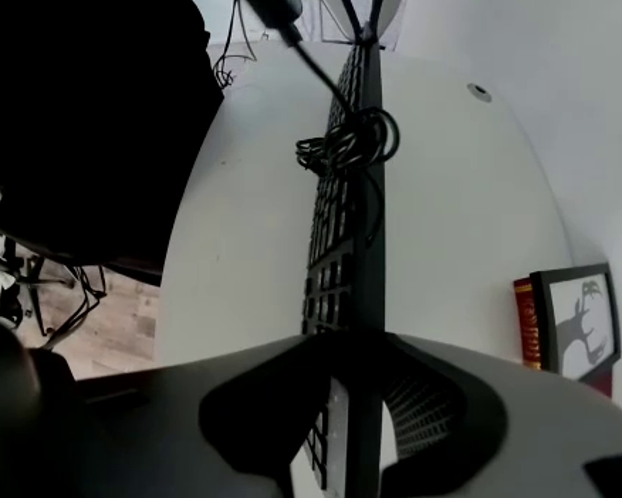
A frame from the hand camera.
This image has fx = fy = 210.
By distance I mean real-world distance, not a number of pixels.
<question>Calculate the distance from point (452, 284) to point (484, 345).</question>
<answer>8.4 cm</answer>
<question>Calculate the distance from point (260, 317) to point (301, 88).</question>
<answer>34.6 cm</answer>
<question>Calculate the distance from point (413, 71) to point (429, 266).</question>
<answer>41.7 cm</answer>
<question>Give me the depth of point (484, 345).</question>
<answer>18.5 cm</answer>
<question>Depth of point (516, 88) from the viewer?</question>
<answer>27.2 cm</answer>
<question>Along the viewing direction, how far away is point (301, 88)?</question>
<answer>30.7 cm</answer>
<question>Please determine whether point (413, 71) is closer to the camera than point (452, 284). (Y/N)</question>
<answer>N</answer>
